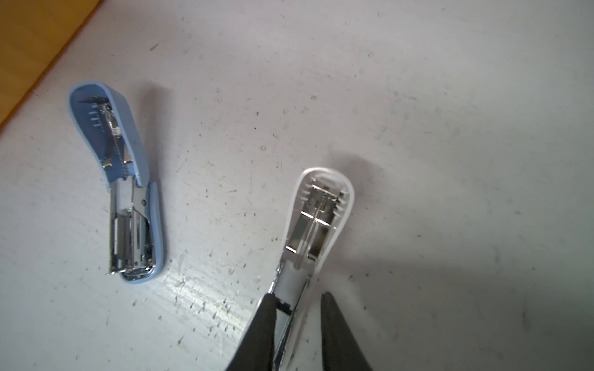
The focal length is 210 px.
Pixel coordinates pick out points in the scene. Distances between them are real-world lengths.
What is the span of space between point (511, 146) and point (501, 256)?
0.206 feet

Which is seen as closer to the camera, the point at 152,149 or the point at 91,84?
the point at 91,84

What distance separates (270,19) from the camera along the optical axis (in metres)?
0.17

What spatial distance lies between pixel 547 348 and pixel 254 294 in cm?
15.5

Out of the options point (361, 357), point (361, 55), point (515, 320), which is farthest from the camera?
point (361, 55)

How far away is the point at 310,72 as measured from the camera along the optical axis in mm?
153

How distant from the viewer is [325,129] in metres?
0.14

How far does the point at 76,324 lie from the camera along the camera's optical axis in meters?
0.14

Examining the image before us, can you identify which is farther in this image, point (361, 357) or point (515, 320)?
point (515, 320)

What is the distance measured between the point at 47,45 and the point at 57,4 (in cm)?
3.0

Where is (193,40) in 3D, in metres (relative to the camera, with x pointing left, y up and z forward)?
(0.082, 0.108, 0.168)

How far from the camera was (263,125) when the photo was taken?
14.8 centimetres

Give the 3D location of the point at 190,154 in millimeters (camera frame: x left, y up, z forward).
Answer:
(74, 20, 149)

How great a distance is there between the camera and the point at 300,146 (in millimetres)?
143

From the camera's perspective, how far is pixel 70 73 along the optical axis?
173 millimetres

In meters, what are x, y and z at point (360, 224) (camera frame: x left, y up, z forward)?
(-0.038, -0.022, 0.130)

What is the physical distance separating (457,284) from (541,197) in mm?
69

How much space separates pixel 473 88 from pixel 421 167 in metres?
0.06

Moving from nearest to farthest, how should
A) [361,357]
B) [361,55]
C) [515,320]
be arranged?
[361,357], [515,320], [361,55]

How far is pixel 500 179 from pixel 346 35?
134 mm

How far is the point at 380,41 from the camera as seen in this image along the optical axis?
153 millimetres

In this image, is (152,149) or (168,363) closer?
(168,363)

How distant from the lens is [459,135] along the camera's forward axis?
5.31 inches
